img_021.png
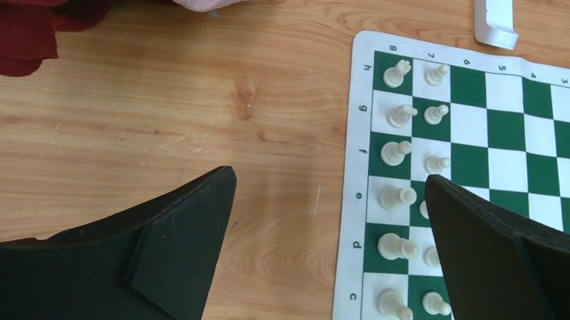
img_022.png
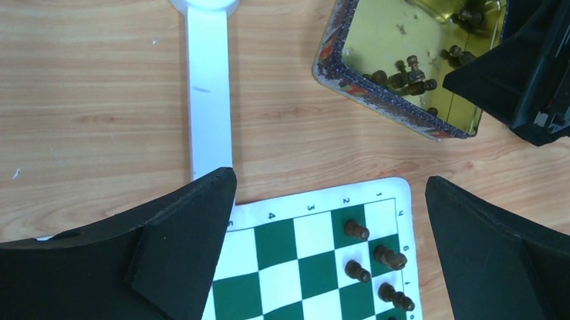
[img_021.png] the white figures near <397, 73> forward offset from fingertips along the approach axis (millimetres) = 144
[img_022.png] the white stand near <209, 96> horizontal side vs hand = left
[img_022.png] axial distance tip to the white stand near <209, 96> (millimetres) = 103
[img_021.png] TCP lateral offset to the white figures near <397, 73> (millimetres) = 55 to the right
